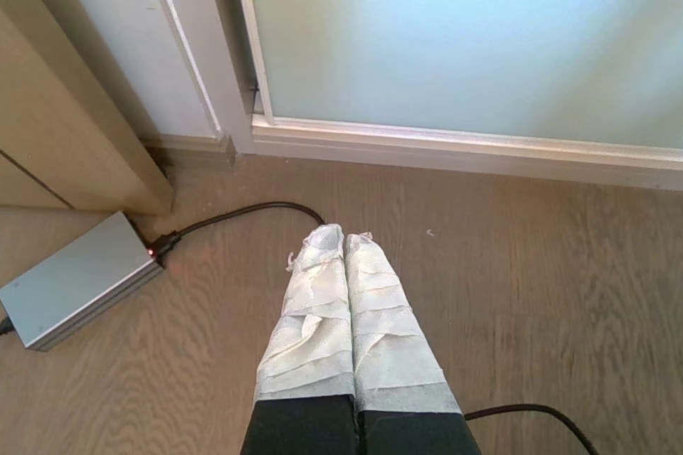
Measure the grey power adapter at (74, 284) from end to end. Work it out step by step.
Actual size: about 21.1 cm
Edges: (13, 326), (142, 240)
Size in pixels = sqrt((142 - 13)^2 + (326 - 240)^2) = 155 px
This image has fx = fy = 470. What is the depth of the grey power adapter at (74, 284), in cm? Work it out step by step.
Depth = focal length * actual size / size in pixels = 470 * 21.1 / 155 = 64.0 cm
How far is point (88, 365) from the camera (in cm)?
68.0
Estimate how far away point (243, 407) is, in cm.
65.3
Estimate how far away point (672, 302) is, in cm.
67.5
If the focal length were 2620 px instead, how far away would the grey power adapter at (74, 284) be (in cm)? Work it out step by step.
Depth = focal length * actual size / size in pixels = 2620 * 21.1 / 155 = 356.7 cm
